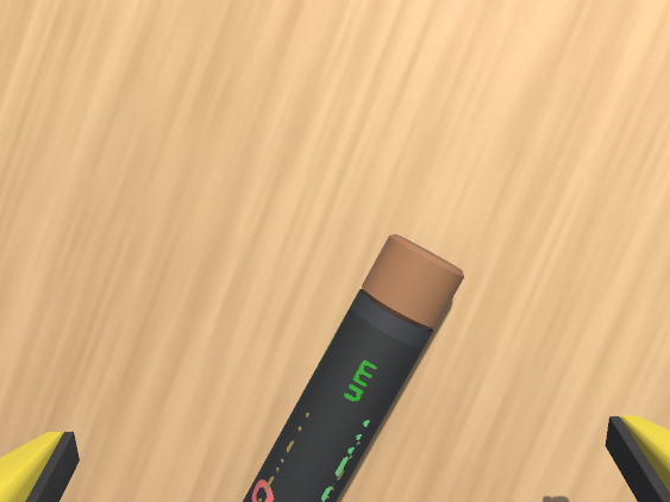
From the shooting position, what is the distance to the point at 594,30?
0.515ft

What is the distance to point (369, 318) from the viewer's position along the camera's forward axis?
0.15 meters

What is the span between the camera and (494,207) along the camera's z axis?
0.16 m

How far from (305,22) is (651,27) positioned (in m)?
0.08

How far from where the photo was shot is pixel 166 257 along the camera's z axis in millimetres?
168

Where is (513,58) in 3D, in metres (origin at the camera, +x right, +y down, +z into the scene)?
(0.040, -0.043, 0.159)

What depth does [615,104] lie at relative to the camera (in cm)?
15.8

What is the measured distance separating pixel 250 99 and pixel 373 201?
0.04m

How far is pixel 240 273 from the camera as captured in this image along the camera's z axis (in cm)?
16.7

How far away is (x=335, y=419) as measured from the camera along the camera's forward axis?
0.15 m

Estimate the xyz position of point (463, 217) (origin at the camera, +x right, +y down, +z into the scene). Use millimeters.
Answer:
(30, -8, 162)

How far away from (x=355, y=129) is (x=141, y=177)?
0.172 ft

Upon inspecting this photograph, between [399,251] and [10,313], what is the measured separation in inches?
3.86

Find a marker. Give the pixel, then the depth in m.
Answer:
[349,393], 0.148 m

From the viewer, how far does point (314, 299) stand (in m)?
0.17
